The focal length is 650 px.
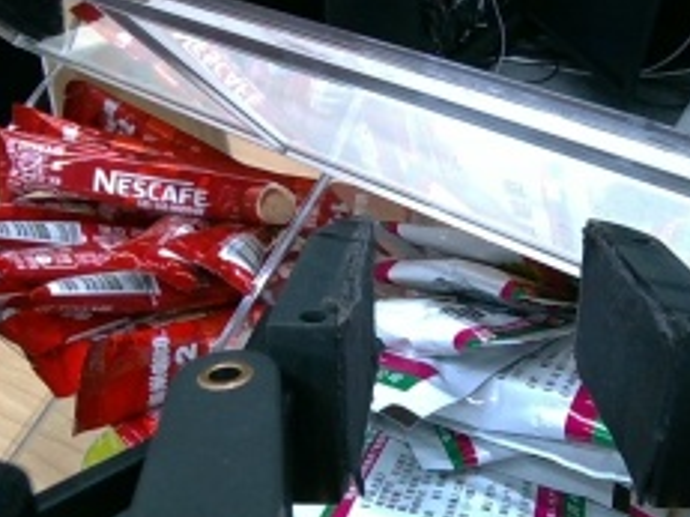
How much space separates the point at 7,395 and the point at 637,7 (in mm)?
1512

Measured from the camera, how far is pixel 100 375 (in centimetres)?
17.6

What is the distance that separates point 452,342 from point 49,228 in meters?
0.150

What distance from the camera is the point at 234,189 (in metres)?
0.242

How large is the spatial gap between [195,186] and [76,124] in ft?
0.163

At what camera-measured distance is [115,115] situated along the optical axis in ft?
0.845

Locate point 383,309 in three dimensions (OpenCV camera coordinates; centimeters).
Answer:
(1.2, 1.5, 18.7)

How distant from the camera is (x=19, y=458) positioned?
316 millimetres

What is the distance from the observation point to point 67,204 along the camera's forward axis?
0.259 m

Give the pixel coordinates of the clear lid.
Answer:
[467, 147]

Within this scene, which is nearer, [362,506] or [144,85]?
[362,506]

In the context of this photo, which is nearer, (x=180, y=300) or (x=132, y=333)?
(x=132, y=333)

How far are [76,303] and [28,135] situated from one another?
73mm

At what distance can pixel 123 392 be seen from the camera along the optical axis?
0.181 metres

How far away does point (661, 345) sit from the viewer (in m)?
0.072

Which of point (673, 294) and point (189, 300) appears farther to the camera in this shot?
point (189, 300)

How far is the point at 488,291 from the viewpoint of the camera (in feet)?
0.592

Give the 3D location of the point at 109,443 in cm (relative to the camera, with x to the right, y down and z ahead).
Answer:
(-11.2, 8.9, 32.9)
